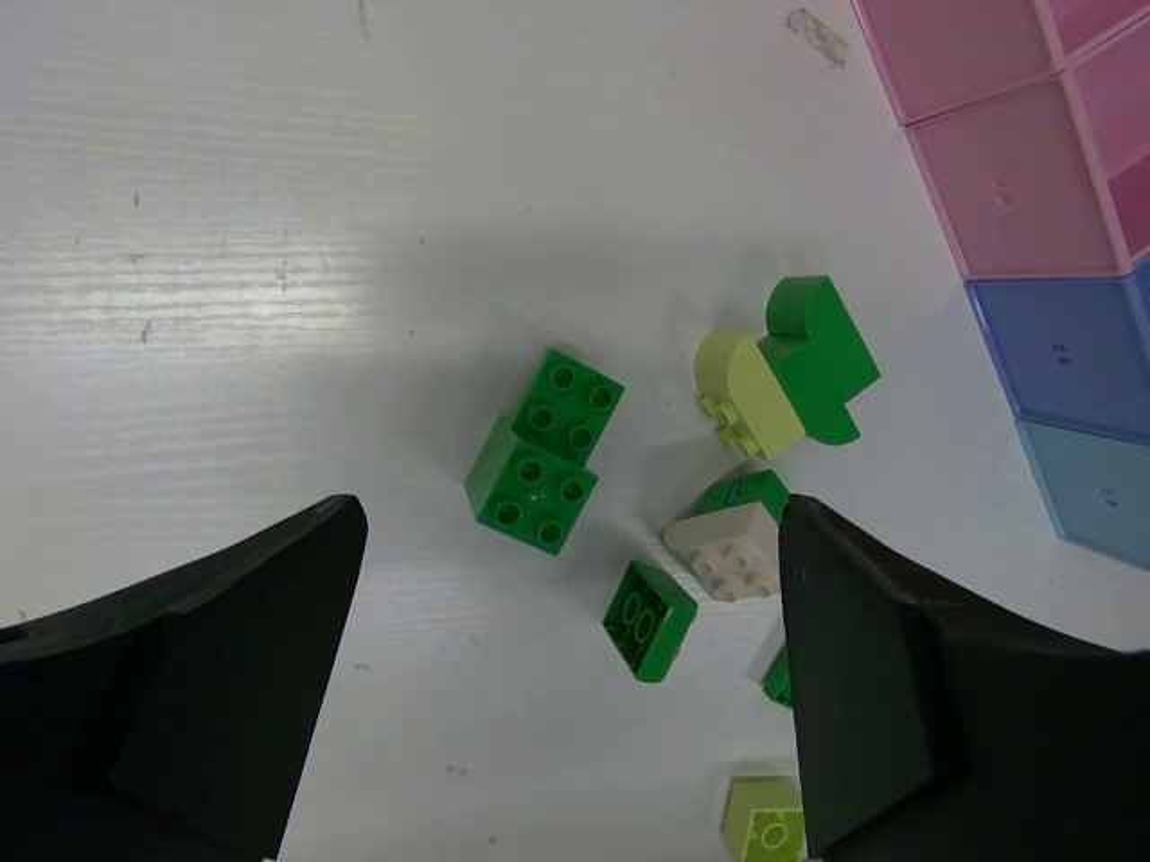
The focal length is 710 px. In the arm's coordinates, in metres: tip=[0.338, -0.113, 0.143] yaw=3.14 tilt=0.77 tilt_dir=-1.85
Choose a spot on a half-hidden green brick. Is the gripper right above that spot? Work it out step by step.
Half-hidden green brick: pixel (529, 494)
Where the gripper would land: (474, 432)
Offset right in the image: about 0.012 m
Offset up in the image: about -0.015 m
Image right, in the arm's axes = (cos(yaw), sin(yaw)) = (cos(3.14), sin(3.14)) = (-1.000, 0.002)
Image up, in the arm's axes = (-sin(yaw), cos(yaw)) = (-0.002, -1.000)
Move = offset right * image right + offset up * image up = 0.012 * (-1.000, 0.002) + (-0.015) * (-0.002, -1.000) = (-0.012, 0.015) m
New position = tip + move = (0.338, -0.113) + (-0.012, 0.015) = (0.326, -0.098) m
Distance to move = sqrt((-0.012)^2 + 0.015^2) = 0.019 m
Lined up (within 0.02 m)? 0.019 < 0.02, so yes
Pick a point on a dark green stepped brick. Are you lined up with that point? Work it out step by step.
Dark green stepped brick: pixel (653, 611)
Where the gripper would land: (474, 432)
Offset right in the image: about 0.064 m
Offset up in the image: about -0.069 m
Image right, in the arm's axes = (cos(yaw), sin(yaw)) = (cos(3.14), sin(3.14)) = (-1.000, 0.002)
Image up, in the arm's axes = (-sin(yaw), cos(yaw)) = (-0.002, -1.000)
Move = offset right * image right + offset up * image up = 0.064 * (-1.000, 0.002) + (-0.069) * (-0.002, -1.000) = (-0.064, 0.069) m
New position = tip + move = (0.338, -0.113) + (-0.064, 0.069) = (0.274, -0.044) m
Distance to move = sqrt((-0.064)^2 + 0.069^2) = 0.094 m
Lined up (within 0.02 m)? 0.094 >= 0.02, so no
